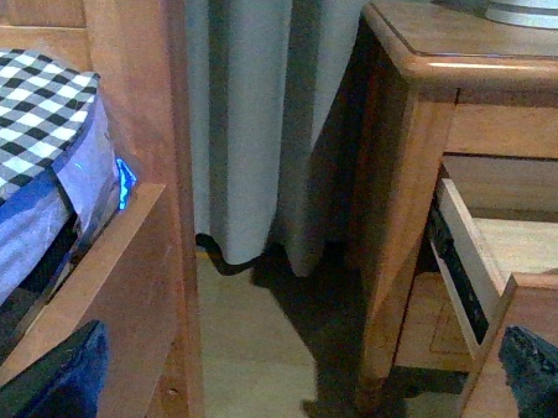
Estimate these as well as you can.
<question>Nearer to camera: the spot at pixel x=0, y=355, or the spot at pixel x=504, y=115?</question>
<answer>the spot at pixel x=0, y=355</answer>
<question>Which is the closer of the two, the nightstand seen at x=416, y=145 or the spot at pixel x=105, y=34?</question>
<answer>the spot at pixel x=105, y=34</answer>
<question>What is the distance between the camera and the spot at pixel x=29, y=335? [inches] Round it. Don't use digits.</question>
<answer>ten inches</answer>
<question>For the log: distance between the nightstand seen at x=416, y=145 and the spot at pixel x=0, y=355? [inches] Round it. Don't use digits.</question>
<answer>fifteen inches</answer>
<question>Is the spot at pixel x=494, y=221 less than 50 inches out from the lens? (Y/N)</question>
<answer>Y</answer>
